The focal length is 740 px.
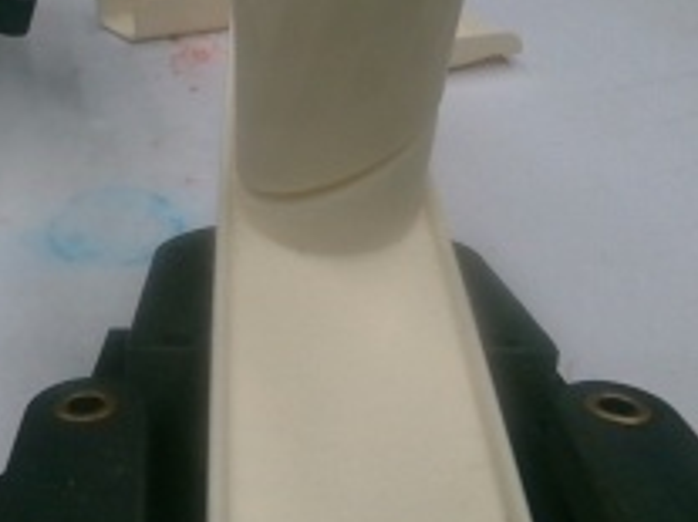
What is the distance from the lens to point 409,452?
7.4 centimetres

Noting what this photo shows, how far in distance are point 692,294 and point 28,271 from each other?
221 millimetres

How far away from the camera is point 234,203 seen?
0.10 metres

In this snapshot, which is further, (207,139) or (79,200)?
(207,139)

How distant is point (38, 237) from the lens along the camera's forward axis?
9.76 inches

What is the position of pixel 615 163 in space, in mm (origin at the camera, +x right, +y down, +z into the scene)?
(106, -39, 312)

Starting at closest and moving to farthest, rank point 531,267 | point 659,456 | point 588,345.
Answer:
point 659,456 < point 588,345 < point 531,267

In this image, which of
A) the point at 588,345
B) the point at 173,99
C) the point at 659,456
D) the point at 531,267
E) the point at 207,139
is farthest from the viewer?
the point at 173,99

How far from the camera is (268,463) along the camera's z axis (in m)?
0.07

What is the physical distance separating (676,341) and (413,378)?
0.19 metres

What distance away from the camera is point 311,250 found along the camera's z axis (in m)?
0.09

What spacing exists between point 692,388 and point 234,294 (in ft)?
0.60

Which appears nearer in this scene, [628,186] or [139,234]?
[139,234]

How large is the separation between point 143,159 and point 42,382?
0.371 feet

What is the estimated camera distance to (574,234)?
276 mm

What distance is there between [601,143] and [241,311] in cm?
27.1

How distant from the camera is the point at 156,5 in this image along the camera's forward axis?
1.147ft

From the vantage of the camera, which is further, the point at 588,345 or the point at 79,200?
the point at 79,200

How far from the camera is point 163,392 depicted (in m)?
0.08

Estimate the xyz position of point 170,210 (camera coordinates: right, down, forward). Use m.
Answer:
(-0.066, -0.019, 0.265)

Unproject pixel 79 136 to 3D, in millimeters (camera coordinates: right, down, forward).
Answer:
(-113, -52, 294)

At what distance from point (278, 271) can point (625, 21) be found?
1.241 feet

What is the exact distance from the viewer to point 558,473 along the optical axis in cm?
7.3
